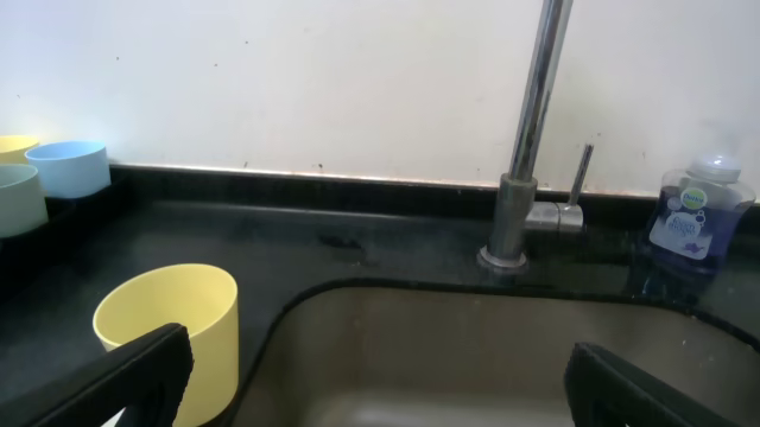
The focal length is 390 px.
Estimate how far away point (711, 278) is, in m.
0.42
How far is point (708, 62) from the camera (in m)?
0.43
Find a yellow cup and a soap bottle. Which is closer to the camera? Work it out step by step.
Yellow cup: at (183, 294), depth ≈ 26.8 cm
Soap bottle: at (705, 201), depth ≈ 41.2 cm
Depths: 26.8 < 41.2
Closer: yellow cup
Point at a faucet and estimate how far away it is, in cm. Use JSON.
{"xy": [520, 214], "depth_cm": 39.6}
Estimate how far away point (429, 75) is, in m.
0.45
